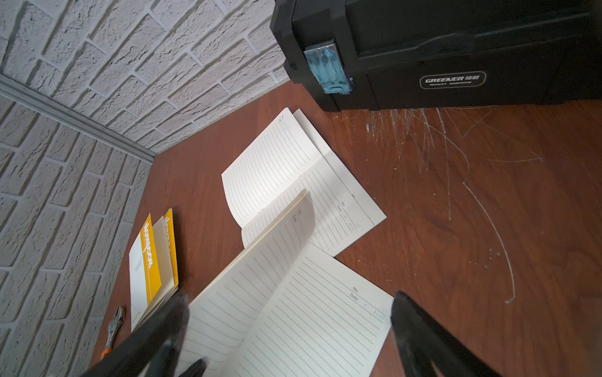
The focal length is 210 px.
The black toolbox at (456, 49) is located 9 in from the end effector's fingertips.
